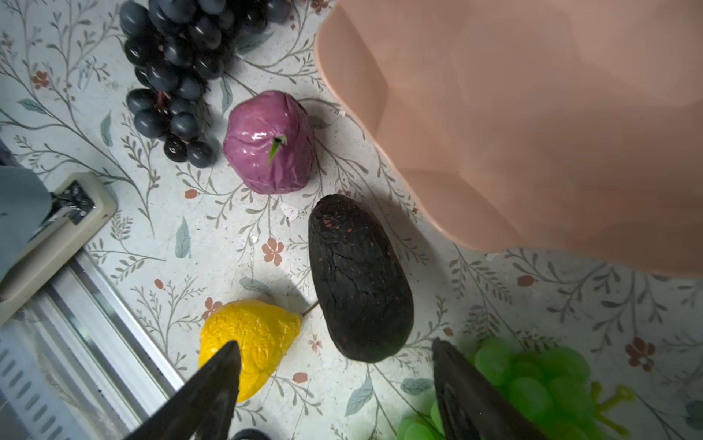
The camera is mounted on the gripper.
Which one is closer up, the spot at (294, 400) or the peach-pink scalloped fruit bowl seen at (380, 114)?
the peach-pink scalloped fruit bowl seen at (380, 114)

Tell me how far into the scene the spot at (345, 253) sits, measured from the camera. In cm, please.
12.9 cm

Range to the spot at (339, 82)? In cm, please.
11.5 cm

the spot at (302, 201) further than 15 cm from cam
yes

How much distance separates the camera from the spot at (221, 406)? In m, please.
0.073 m

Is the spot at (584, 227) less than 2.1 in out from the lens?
no

